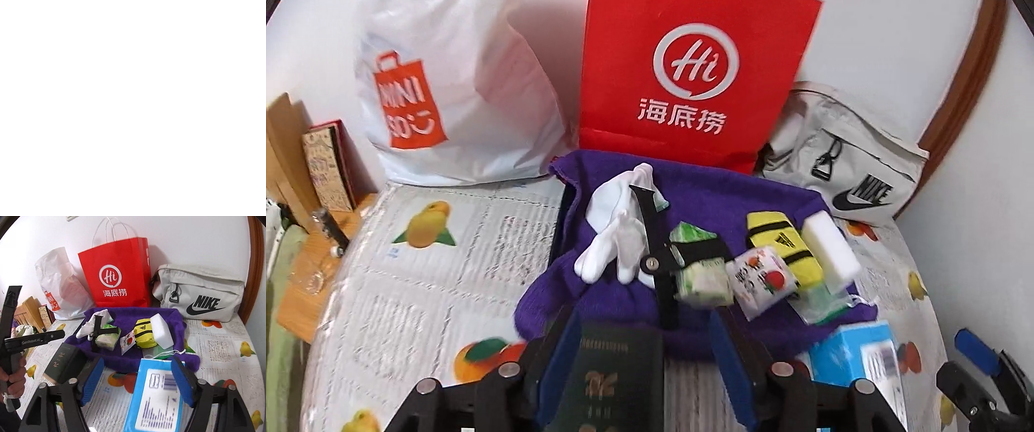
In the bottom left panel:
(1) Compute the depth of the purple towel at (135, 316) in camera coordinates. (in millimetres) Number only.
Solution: 411
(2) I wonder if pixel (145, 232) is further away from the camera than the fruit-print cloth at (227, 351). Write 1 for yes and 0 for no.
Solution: 1
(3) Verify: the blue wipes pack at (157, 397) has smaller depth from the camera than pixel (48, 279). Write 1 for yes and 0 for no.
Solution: 1
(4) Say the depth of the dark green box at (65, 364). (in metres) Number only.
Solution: 0.229
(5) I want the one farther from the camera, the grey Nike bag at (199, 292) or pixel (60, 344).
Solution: pixel (60, 344)
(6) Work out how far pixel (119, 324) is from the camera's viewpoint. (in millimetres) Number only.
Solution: 397
